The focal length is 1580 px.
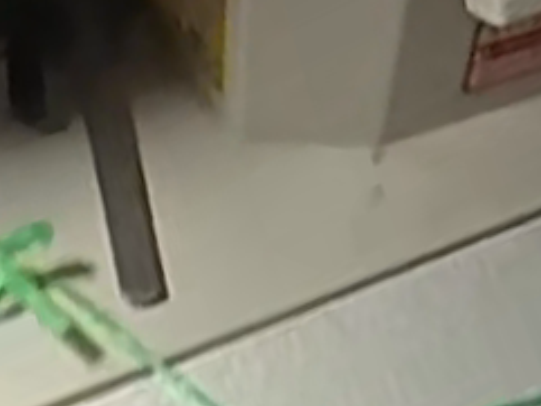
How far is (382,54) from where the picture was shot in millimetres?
380

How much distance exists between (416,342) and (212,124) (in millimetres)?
79

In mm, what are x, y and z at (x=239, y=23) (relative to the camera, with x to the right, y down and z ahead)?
(-8, -43, 382)

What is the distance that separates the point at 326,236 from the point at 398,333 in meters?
0.03

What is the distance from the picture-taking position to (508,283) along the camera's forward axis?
384 millimetres

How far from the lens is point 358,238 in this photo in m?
0.39

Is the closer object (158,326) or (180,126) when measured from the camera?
(158,326)

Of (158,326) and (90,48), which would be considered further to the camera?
(90,48)

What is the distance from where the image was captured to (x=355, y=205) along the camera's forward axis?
15.77 inches

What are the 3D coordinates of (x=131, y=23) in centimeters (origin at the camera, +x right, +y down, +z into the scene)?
(-3.7, -4.8, 42.5)

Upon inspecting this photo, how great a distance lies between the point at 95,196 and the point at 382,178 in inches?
2.91

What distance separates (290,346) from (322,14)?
78 mm

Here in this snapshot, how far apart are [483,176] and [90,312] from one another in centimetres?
10.8

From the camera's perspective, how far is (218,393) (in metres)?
0.36

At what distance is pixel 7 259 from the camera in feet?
1.19

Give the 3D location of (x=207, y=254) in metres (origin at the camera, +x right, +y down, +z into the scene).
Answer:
(-0.015, 0.013, 0.384)

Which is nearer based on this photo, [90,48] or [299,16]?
[299,16]

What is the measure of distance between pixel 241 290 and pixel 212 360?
21 millimetres

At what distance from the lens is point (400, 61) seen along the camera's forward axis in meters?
0.38

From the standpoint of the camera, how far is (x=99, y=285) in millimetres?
378

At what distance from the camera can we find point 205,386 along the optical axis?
1.185 ft
